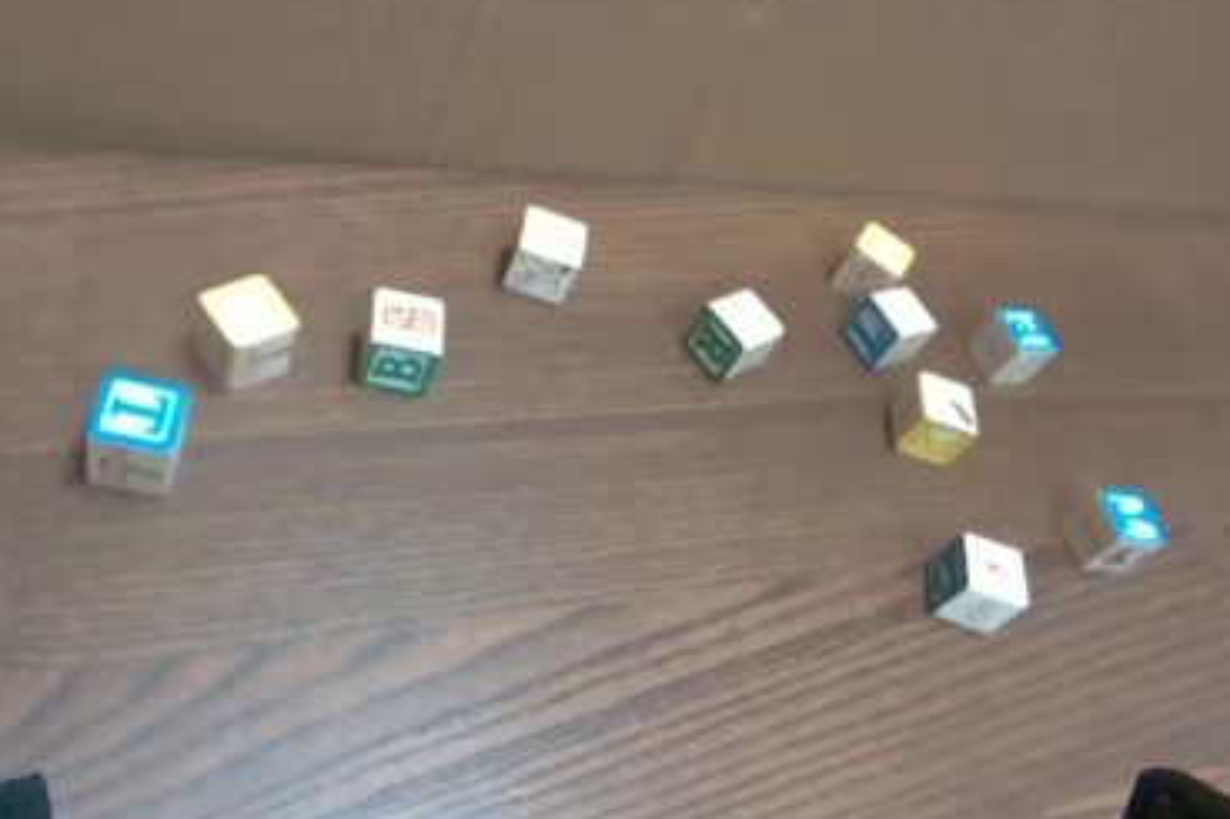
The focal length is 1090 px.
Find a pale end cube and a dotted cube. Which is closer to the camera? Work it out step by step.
Pale end cube: pixel (546, 262), depth ~ 51.1 cm
Dotted cube: pixel (887, 329), depth ~ 56.7 cm
Depths: 51.1 < 56.7
Answer: pale end cube
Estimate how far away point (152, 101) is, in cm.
49.6
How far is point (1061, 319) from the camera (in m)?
0.67
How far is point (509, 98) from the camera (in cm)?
54.8
